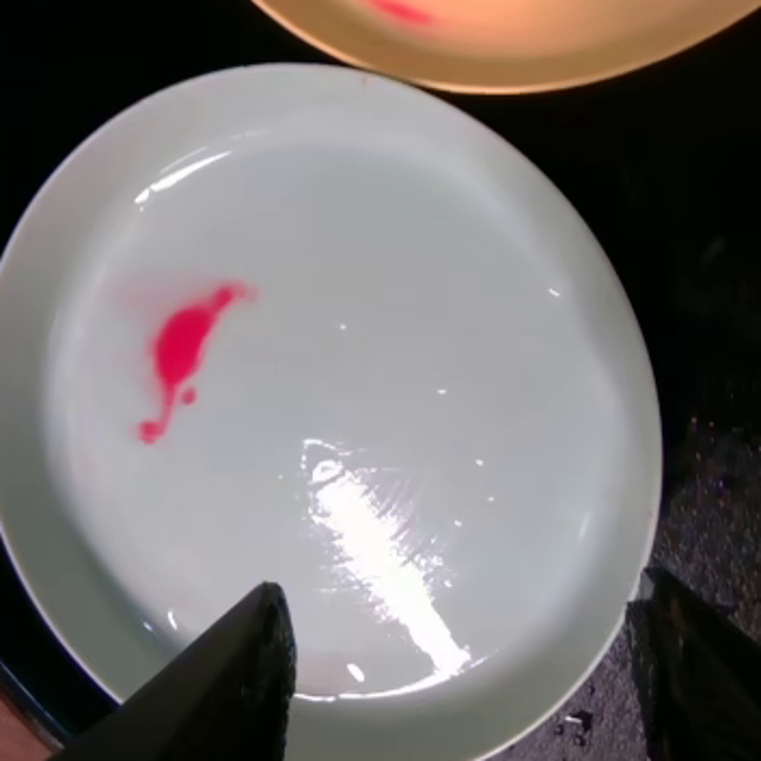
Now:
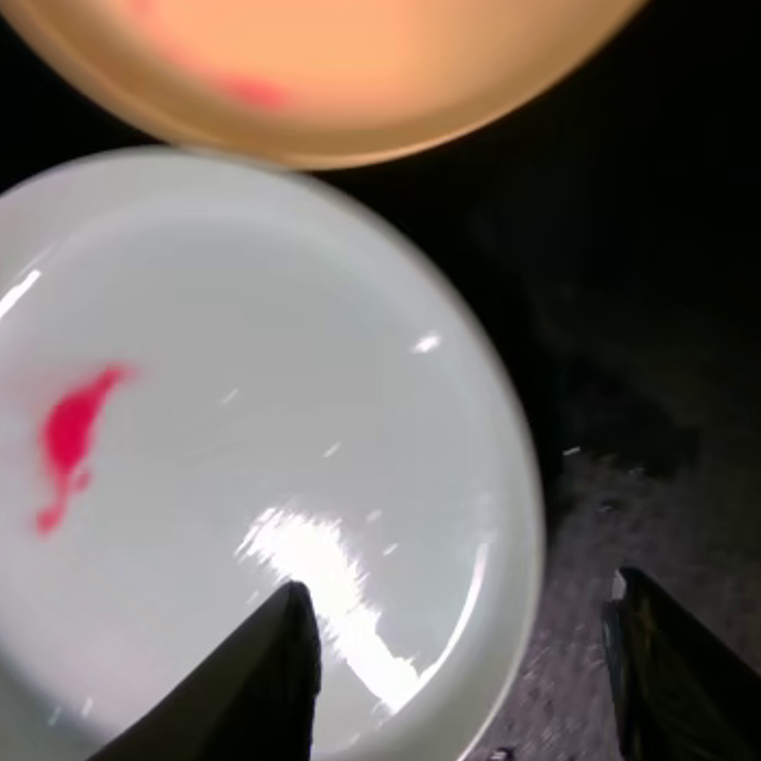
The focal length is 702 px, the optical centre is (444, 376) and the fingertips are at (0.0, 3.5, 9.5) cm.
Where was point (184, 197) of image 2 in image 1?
[324, 114]
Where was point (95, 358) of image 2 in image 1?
[215, 276]
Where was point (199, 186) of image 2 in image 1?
[342, 107]
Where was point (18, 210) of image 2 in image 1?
[162, 112]
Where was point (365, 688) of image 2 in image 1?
[418, 647]
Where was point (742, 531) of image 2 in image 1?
out of view
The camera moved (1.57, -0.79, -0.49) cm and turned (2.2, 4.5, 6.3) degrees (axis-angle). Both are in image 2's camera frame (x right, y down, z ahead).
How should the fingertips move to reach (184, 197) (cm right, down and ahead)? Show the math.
Same point in image 1: (324, 114)
Lens distortion: small
Without the rotation = (324, 114) rotated by (-2.2, -4.5, -6.3) degrees = (242, 158)
Parallax in x = 242 - 184 = 58 px
Pixels from centre = 242 - 444 = -202 px
Depth = (focal length * move right - pixels from centre * move ahead) / parallax = (702 * 1.57 - (-202) * (-0.49)) / 58 = (1102.14 - 98.98) / 58 = 1003.16 / 58 = 17.3 cm
Right of the camera = (x - centre x) * depth / focal length = (184 - 444) * 17.3 / 702 = -6.4 cm
Down from the camera = (y - centre y) * depth / focal length = (197 - 376) * 17.3 / 702 = -4.4 cm
From the fingertips = (right, down, depth) - fingertips = (-6.4, -4.4, 17.3) - (0.0, 3.5, 9.5) = (-6.4, -7.9, 7.8) cm
Between the fingers? no
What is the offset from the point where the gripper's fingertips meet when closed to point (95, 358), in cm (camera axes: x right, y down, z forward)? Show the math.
Same point in image 1: (215, 276)
Lens distortion: small
Without the rotation = (215, 276) rotated by (-2.2, -4.5, -6.3) degrees = (145, 330)
Parallax in x = 145 - 95 = 50 px
Pixels from centre = 145 - 444 = -299 px
Depth = (focal length * move right - pixels from centre * move ahead) / parallax = (702 * 1.57 - (-299) * (-0.49)) / 50 = (1102.14 - 146.51) / 50 = 955.63 / 50 = 19.1 cm
Right of the camera = (x - centre x) * depth / focal length = (95 - 444) * 19.1 / 702 = -9.5 cm
Down from the camera = (y - centre y) * depth / focal length = (358 - 376) * 19.1 / 702 = -0.5 cm
From the fingertips = (right, down, depth) - fingertips = (-9.5, -0.5, 19.1) - (0.0, 3.5, 9.5) = (-9.5, -4.0, 9.6) cm
Between the fingers? no
